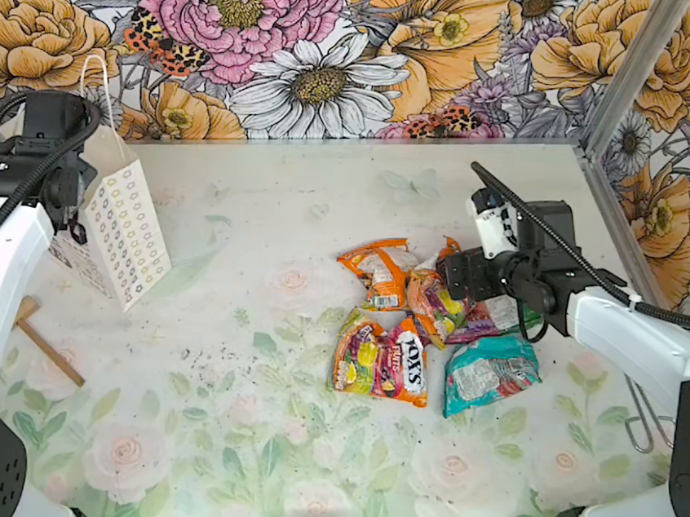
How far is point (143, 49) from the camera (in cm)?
110.7
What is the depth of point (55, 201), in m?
0.573
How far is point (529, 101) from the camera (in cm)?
120.8
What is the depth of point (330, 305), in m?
1.007
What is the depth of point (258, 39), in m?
1.090
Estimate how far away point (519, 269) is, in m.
0.773
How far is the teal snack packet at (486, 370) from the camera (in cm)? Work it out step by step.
Actual size ≈ 9.2 cm
Endpoints: (477, 338), (496, 401)
Size in pixels = √((496 − 477)² + (401 − 338)²) = 66 px
Focal length ≈ 620 px
Distance from the camera = focal length × actual size / size in pixels = 620 × 9.2 / 66 = 86.4 cm
